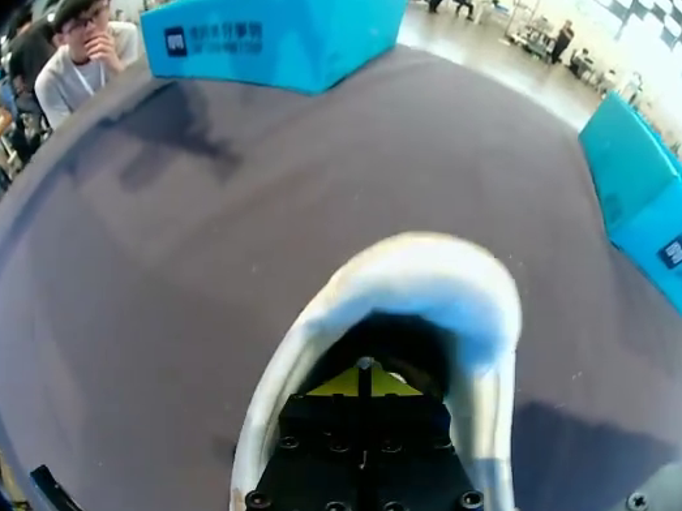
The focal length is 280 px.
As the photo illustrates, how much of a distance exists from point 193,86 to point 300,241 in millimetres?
326

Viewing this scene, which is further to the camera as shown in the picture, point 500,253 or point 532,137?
point 532,137

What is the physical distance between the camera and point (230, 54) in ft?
0.877

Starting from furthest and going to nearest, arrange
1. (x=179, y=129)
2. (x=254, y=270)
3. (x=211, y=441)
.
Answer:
(x=179, y=129) > (x=254, y=270) > (x=211, y=441)

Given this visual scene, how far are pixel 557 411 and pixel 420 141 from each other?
0.913 ft

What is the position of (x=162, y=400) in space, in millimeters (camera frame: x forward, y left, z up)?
(130, 117, -90)

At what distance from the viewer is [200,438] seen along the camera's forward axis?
4.81 inches

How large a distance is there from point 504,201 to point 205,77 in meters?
0.431

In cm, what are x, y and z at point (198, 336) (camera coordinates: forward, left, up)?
(15.3, 9.2, -5.0)

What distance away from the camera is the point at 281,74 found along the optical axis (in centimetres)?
27.6

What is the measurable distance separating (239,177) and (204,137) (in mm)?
86

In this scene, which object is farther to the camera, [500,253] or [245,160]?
[245,160]

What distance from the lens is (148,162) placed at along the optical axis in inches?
8.90

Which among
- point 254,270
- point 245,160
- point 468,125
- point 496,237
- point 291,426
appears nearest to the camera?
point 291,426

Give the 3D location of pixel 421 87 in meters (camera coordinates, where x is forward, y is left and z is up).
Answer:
(0.322, -0.107, 0.237)

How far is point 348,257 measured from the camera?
7.34 inches

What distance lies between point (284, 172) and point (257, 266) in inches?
3.46

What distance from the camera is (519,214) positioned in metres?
0.221

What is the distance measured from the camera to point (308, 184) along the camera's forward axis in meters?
0.216

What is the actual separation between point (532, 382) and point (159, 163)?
1.250 ft

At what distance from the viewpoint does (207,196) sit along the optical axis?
8.12 inches

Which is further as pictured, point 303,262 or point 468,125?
point 468,125

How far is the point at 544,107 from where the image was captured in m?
0.379
